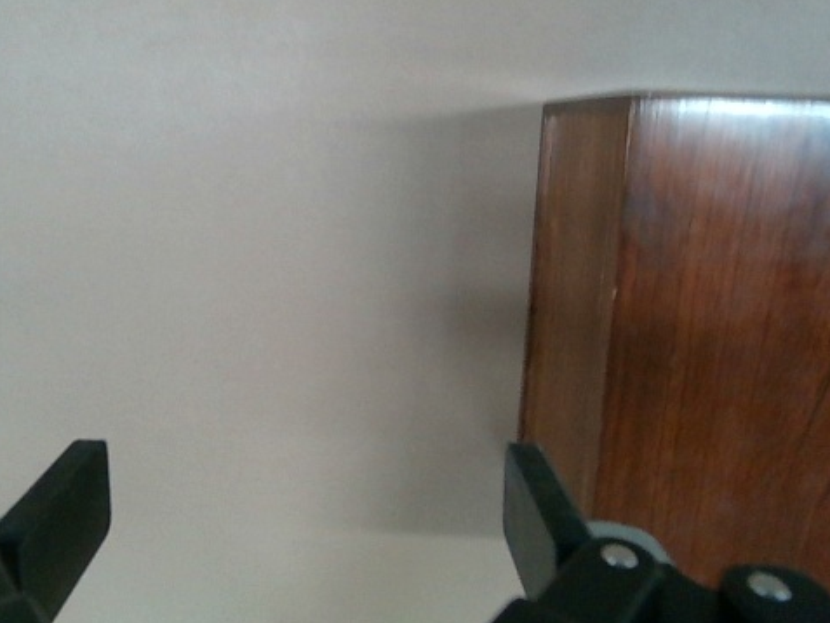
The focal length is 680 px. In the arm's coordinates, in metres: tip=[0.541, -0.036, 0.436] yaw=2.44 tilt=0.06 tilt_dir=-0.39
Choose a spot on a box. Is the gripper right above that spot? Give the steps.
Box: pixel (726, 355)
Spot straight below the gripper: (366, 239)
Error right in the image ≈ 0.214 m
Error up in the image ≈ -0.044 m
Image right, in the arm's axes = (cos(yaw), sin(yaw)) = (cos(2.44), sin(2.44)) = (-0.764, 0.645)
Image up, in the arm's axes = (-sin(yaw), cos(yaw)) = (-0.645, -0.764)
Move = error right * image right + error up * image up = 0.214 * (-0.764, 0.645) + (-0.044) * (-0.645, -0.764) = (-0.135, 0.172) m
New position = tip + move = (0.541, -0.036) + (-0.135, 0.172) = (0.406, 0.136) m
Length of the move = sqrt((-0.135)^2 + 0.172^2) = 0.219 m
Lined up (within 0.02 m)? 0.219 >= 0.02, so no
